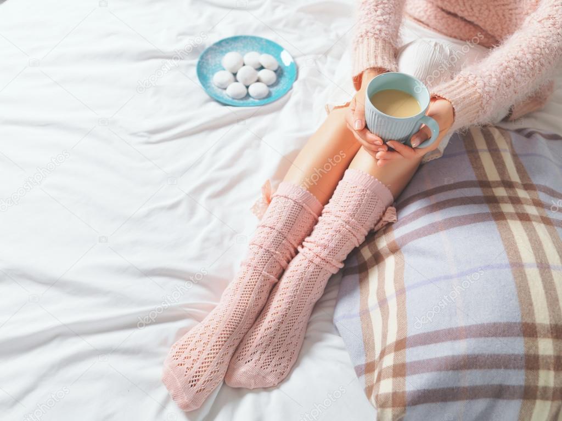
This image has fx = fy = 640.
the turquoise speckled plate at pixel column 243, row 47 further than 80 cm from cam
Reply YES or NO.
YES
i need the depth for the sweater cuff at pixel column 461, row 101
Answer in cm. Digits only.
105.9
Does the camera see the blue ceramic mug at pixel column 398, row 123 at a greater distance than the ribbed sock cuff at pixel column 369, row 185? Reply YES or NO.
NO
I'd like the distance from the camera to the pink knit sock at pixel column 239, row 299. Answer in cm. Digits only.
107.0
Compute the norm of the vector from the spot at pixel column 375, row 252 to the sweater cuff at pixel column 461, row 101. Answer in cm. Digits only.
29.6
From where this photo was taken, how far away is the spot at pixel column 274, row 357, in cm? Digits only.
105.3
